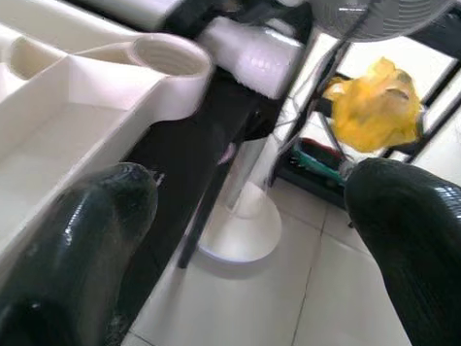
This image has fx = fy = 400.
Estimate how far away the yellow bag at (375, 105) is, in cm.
100.9
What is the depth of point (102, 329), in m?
0.070
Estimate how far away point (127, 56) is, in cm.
26.1
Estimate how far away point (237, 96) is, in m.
0.328
